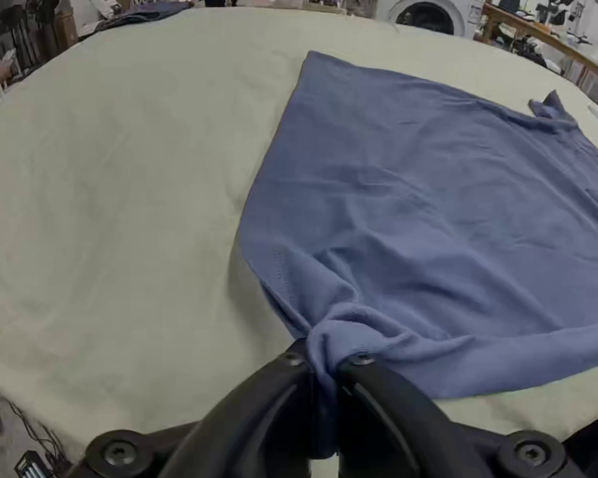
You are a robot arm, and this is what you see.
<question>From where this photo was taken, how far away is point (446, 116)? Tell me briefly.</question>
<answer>The camera is separated from point (446, 116) by 0.328 m.</answer>
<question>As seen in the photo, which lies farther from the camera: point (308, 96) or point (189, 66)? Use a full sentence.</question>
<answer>Seen from the camera, of point (308, 96) and point (189, 66) the further one is point (189, 66).</answer>
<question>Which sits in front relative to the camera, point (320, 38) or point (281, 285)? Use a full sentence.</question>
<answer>In this photo, of point (320, 38) and point (281, 285), the one closer to the camera is point (281, 285).</answer>
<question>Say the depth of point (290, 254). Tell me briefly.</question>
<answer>The camera sees point (290, 254) at a depth of 0.192 m.</answer>
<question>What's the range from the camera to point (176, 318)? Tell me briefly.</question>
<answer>The depth of point (176, 318) is 0.170 m.</answer>
